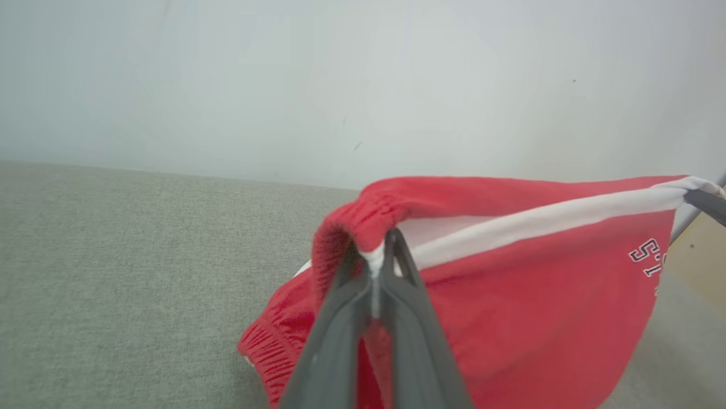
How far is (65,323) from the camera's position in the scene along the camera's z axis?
16.3 centimetres

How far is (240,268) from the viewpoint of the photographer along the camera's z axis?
0.227m

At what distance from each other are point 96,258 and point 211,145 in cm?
28.3

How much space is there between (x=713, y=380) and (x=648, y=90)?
61.3 cm

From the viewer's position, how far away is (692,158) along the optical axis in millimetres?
862

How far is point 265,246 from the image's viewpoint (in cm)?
25.4

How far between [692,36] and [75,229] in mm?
1012

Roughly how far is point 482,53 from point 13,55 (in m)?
0.594

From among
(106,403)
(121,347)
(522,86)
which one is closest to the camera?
(106,403)

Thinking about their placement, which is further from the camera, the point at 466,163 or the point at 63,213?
the point at 466,163

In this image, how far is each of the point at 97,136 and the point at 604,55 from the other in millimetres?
814

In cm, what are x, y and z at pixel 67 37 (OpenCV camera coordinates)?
(-32.2, -18.2, 34.6)

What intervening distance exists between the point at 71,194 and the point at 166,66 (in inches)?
8.36

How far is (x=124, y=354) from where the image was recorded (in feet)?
0.523

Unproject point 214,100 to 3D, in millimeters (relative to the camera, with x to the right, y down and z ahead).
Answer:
(-194, -135, 426)

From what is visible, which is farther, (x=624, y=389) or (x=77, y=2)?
(x=77, y=2)

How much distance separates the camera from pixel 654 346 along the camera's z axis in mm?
301

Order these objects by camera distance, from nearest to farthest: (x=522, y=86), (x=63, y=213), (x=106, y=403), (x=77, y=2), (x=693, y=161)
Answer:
1. (x=106, y=403)
2. (x=63, y=213)
3. (x=77, y=2)
4. (x=522, y=86)
5. (x=693, y=161)

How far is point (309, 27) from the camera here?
414 millimetres

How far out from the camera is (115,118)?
403mm

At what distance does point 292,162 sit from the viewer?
50.8 cm

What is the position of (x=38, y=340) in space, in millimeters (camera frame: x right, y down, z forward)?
(-157, 66, 152)

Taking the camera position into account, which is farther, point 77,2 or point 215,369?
point 77,2
